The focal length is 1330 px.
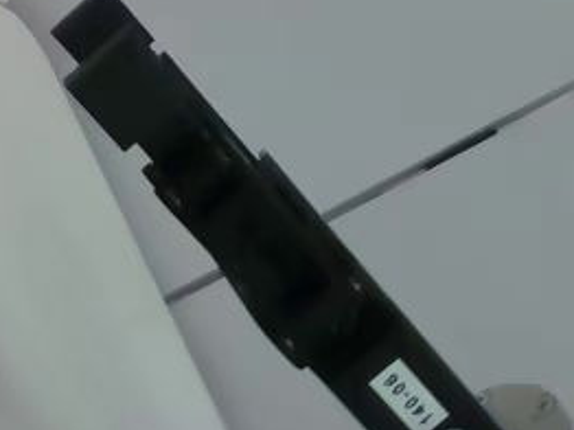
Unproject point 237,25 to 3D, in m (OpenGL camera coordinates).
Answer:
(-0.026, 0.101, -0.718)

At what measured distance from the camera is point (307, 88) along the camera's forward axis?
0.71 m

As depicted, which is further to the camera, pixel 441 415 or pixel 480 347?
pixel 480 347

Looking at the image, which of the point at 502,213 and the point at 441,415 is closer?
the point at 441,415

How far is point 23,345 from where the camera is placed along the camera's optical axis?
51.2 cm

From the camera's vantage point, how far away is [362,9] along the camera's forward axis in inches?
27.63

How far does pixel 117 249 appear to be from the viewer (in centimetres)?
67.9

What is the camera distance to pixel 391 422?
14.05 inches

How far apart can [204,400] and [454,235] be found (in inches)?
6.05

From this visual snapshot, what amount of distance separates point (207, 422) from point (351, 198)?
0.14 metres

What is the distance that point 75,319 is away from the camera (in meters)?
0.58

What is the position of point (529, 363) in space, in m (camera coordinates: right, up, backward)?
(0.122, -0.075, -0.675)

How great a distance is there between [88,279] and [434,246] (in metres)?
0.18

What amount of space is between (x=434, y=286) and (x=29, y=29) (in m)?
0.26

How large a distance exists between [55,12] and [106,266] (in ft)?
0.56

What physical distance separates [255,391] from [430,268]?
4.49 inches

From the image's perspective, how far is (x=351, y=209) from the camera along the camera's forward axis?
69.9 centimetres

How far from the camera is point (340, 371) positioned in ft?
1.16

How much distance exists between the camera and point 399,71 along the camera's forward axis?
696mm

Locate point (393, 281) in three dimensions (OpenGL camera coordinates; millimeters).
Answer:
(55, -35, -692)
